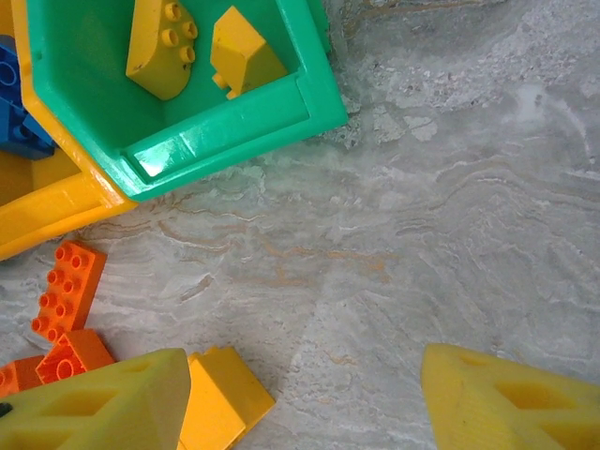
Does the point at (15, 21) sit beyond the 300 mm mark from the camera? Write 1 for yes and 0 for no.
0
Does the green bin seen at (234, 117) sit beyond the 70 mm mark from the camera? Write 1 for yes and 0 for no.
1
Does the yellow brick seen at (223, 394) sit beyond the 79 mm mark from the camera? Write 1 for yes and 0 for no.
1
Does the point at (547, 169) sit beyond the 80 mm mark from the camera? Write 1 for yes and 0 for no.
1
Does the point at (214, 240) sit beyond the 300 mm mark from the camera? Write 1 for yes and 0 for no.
0
